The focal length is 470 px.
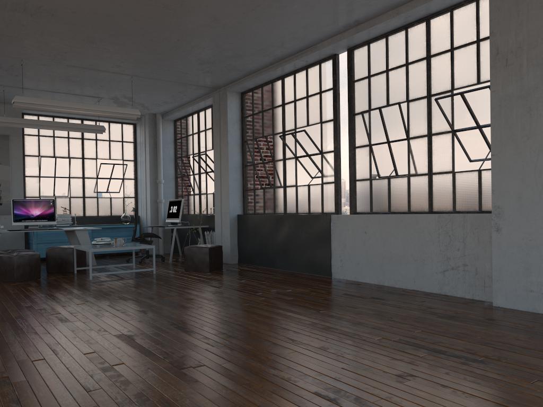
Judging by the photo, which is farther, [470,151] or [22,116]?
[22,116]

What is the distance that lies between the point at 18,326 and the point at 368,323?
2.99 metres

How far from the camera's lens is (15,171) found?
977 cm

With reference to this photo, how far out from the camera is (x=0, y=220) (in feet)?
31.5

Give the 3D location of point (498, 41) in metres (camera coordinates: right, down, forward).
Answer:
(2.14, -1.65, 4.44)

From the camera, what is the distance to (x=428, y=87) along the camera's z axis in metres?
5.42

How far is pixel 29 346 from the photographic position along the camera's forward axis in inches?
134

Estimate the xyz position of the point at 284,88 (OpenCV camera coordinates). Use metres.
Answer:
(0.21, -2.10, 7.71)

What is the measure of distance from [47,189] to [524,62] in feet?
31.6

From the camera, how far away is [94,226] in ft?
33.7

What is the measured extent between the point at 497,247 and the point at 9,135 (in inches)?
370

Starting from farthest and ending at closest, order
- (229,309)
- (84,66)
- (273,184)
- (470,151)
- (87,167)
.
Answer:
(87,167)
(273,184)
(84,66)
(470,151)
(229,309)

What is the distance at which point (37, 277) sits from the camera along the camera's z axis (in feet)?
23.1

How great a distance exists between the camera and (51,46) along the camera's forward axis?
644 cm

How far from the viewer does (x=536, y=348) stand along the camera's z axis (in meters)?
3.14

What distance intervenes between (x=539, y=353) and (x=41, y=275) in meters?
6.97

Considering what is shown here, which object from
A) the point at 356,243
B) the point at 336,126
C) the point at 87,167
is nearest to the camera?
the point at 356,243

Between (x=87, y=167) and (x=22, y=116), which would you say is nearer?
(x=22, y=116)

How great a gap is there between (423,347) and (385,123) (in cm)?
340

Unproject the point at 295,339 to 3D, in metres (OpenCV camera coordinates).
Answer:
(0.18, 0.91, 3.47)

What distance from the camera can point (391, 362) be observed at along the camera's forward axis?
115 inches

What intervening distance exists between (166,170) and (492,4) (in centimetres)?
813

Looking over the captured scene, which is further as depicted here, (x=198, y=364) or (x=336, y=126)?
(x=336, y=126)
